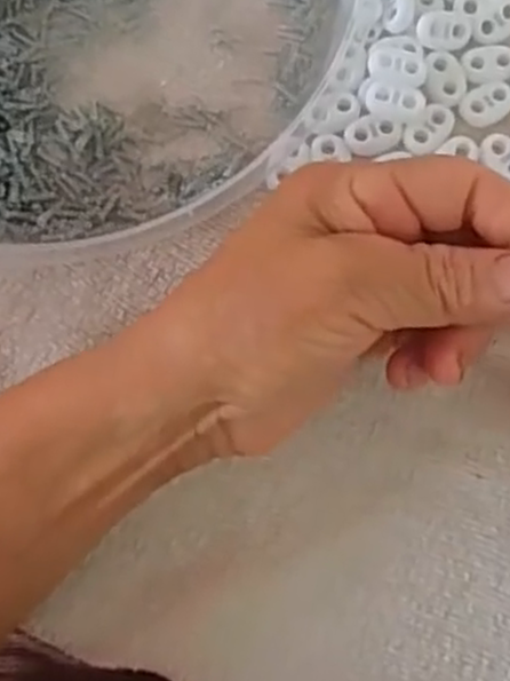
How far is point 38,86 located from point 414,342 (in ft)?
0.571

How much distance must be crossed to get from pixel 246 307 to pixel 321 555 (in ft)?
0.350

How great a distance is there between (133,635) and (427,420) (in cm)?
11.9

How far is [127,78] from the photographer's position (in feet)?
1.042

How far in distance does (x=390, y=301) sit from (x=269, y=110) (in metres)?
0.120

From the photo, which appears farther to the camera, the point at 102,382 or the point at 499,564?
the point at 499,564

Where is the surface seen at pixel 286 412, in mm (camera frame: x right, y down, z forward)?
(9, 19, 240)

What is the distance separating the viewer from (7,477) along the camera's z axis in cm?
24.3

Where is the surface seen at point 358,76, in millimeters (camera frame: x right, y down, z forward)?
(39, -101, 307)

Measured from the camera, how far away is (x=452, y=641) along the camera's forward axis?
28.4 centimetres

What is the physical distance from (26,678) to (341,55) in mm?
356

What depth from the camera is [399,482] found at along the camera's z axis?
0.292 m

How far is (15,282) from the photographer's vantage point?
0.309 meters

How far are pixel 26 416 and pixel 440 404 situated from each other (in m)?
0.137

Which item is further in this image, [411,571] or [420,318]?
[411,571]

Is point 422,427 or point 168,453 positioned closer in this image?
point 168,453

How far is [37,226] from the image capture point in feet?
0.985

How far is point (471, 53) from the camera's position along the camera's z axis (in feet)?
1.007

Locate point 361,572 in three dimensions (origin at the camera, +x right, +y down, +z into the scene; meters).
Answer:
(0.037, 0.076, 0.289)

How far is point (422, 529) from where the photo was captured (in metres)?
0.289

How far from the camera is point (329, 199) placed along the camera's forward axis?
23.1 centimetres
